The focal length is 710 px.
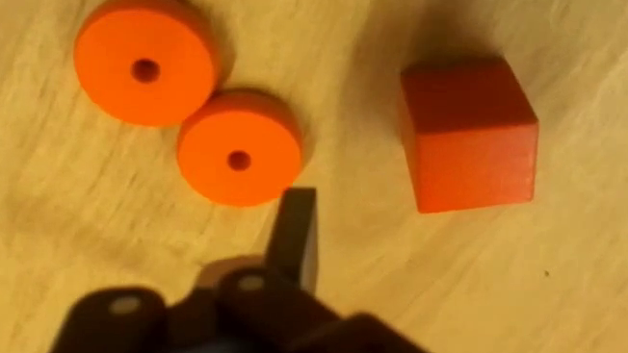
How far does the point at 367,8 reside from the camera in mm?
190

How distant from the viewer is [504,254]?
24.9 cm

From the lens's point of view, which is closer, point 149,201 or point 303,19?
point 303,19

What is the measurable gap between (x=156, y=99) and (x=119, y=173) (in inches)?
1.49

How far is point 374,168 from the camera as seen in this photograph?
8.80 inches

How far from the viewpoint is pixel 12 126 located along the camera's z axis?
0.210 metres

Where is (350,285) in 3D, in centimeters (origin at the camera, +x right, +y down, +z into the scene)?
(1.3, 3.9, 25.5)

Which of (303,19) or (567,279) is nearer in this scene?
(303,19)

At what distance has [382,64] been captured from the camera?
0.201 m

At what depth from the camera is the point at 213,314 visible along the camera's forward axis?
0.380 ft

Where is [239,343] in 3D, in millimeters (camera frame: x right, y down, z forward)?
(-11, 26, 112)

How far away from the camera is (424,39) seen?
19.6 centimetres

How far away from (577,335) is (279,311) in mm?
204

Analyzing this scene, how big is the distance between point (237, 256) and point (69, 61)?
85mm

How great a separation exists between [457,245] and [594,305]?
6.6cm

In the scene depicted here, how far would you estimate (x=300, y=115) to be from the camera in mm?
210

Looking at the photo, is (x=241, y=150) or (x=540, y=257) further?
(x=540, y=257)
